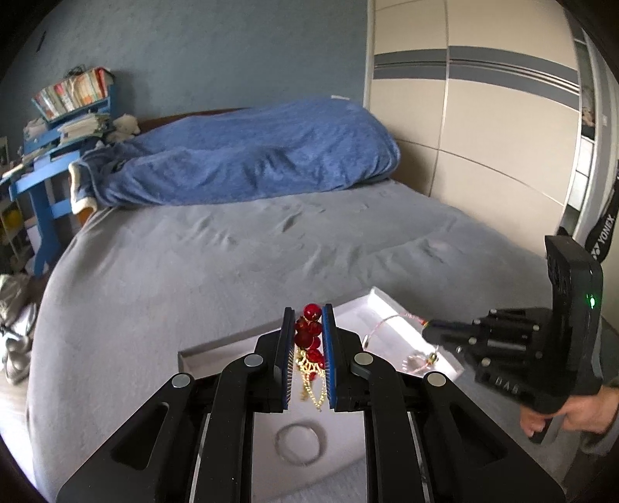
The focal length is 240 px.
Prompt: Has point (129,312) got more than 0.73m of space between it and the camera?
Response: No

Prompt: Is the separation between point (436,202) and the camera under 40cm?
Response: No

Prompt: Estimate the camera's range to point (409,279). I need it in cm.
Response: I'd estimate 43.9cm.

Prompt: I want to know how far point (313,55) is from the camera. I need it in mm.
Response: I'd estimate 1311mm.

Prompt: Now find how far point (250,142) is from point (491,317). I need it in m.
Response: They're about 0.976m apart.

